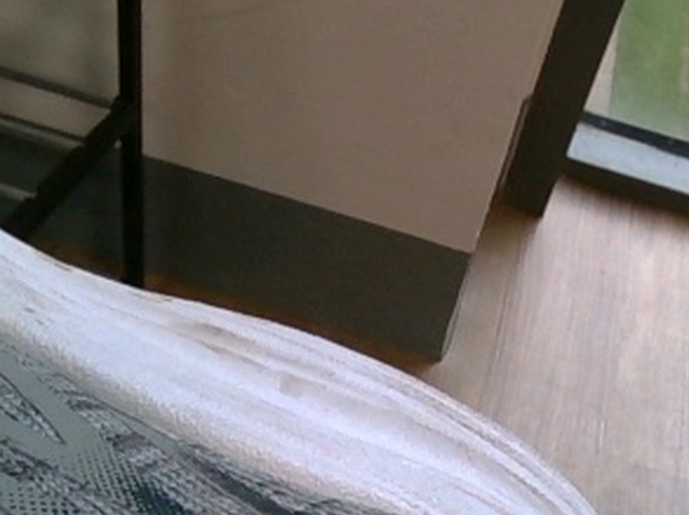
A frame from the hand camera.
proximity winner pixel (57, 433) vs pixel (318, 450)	pixel (57, 433)
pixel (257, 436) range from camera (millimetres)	119
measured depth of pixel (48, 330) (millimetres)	122
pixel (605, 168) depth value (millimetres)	1017
